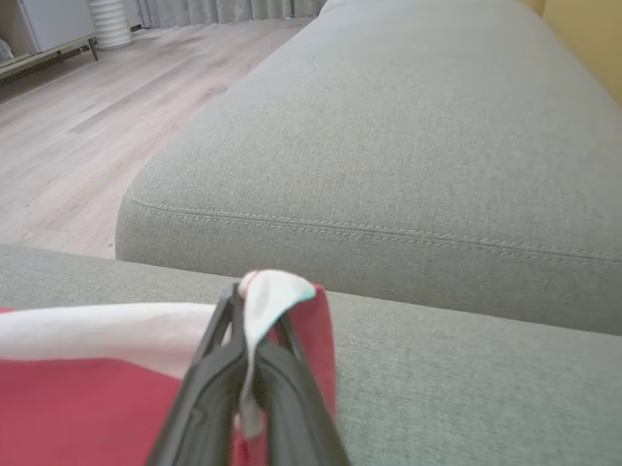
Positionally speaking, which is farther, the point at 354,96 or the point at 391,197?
the point at 354,96

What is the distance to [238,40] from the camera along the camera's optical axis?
273.6 cm

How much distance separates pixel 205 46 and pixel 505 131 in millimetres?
2650

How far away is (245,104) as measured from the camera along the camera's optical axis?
54.3 cm

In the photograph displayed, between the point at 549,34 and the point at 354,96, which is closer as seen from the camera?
the point at 354,96

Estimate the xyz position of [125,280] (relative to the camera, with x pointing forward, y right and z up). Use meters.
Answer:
(0.268, -0.132, -0.033)

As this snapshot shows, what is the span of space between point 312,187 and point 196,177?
0.410 ft

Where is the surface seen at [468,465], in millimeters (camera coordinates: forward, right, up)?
(150, 58, -86)

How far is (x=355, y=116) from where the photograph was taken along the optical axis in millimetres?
470

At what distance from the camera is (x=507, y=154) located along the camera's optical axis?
40.3 centimetres

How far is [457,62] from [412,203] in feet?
1.156

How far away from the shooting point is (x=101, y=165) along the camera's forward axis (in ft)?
4.184

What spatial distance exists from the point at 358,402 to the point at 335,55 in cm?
63.5

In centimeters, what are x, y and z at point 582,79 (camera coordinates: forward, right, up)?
(58.9, 35.2, 20.1)

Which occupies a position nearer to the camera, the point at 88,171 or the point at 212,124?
the point at 212,124

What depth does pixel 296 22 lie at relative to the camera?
304.0 centimetres

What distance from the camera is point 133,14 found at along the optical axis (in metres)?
3.362

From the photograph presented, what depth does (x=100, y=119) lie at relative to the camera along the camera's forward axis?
163.9 cm

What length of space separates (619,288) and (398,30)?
63.3 cm

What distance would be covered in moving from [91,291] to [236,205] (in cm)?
16.9

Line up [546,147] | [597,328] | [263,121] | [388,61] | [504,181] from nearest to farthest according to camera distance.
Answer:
[597,328], [504,181], [546,147], [263,121], [388,61]

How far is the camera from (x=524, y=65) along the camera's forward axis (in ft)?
2.019

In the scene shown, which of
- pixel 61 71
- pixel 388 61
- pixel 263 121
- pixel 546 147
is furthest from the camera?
pixel 61 71
